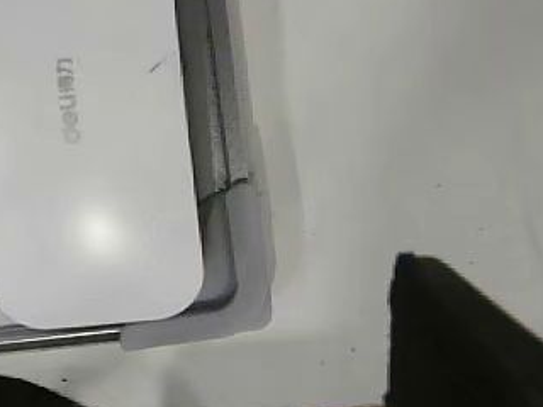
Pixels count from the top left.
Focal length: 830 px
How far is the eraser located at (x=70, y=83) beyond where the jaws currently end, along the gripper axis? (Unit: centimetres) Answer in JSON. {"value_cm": 11.0}
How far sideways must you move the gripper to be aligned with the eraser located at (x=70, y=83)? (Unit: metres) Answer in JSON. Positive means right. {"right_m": -0.026}
